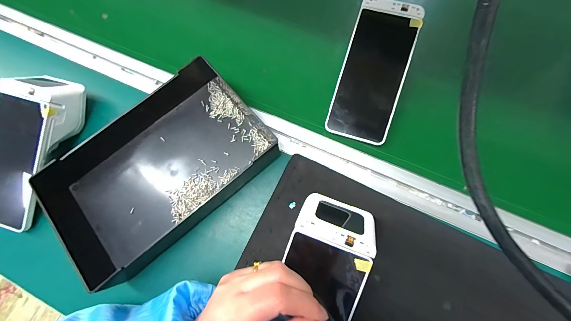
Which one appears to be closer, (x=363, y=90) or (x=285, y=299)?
(x=285, y=299)

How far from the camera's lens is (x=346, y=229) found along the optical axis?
0.256 meters

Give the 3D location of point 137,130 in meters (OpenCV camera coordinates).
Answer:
(-0.204, -0.042, 0.360)

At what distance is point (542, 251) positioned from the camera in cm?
30.8

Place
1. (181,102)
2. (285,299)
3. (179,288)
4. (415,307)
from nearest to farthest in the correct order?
(285,299) → (179,288) → (415,307) → (181,102)

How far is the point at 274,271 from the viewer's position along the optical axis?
19.4cm

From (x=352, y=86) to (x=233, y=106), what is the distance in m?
0.165

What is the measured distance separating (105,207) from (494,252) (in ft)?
1.564

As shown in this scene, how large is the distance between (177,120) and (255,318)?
285 mm

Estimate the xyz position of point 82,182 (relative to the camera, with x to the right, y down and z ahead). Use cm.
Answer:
(-27.3, 3.0, 35.2)

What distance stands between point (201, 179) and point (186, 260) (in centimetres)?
10.3

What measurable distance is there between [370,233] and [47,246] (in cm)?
46.7

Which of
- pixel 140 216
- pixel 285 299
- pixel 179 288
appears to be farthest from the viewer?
pixel 140 216

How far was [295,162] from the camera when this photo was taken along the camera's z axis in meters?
0.340

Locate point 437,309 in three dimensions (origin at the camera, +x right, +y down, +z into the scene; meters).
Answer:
(0.166, 0.163, 0.286)

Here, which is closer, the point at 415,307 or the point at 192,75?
the point at 415,307

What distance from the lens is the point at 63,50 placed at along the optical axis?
40.1 cm

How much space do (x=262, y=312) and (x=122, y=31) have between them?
0.854 metres

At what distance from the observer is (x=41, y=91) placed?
0.324m

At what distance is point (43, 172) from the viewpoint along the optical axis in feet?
1.018

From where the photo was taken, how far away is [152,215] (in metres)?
0.335

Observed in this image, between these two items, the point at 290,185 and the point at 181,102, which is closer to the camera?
the point at 290,185

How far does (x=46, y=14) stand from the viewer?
59.3cm
